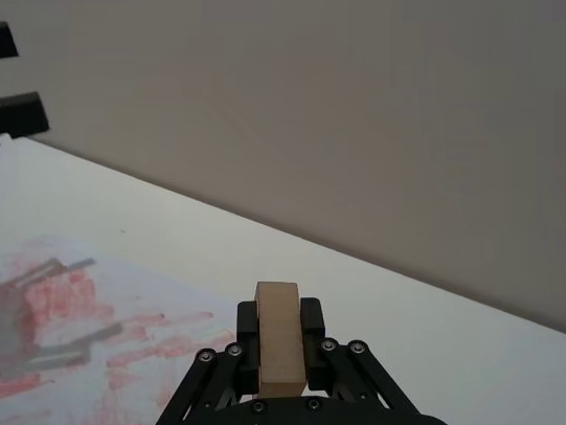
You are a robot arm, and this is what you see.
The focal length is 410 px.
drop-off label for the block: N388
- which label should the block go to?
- label N388
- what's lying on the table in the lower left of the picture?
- it's a white sheet of paper with reddish marks on it.
- Looking at this photo, would you say the point at (279, 348) is nearer to the camera than the paper at (60, 311)?
- yes
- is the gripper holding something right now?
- yes, it's got something between its fingers.
- Does the surface at (57, 137) fall at a range of less than 1.2m from the camera?
- yes
- The surface at (314, 143) is further than the surface at (75, 330) by how much?
- Looks like 0.059m.
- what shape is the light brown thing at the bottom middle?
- it's a long rectangular block.
- When you look at this picture and think about how far things are from the camera, which would you say is nearer, the surface at (447, 17) or the surface at (461, 281)?
- The surface at (447, 17) sits closer.
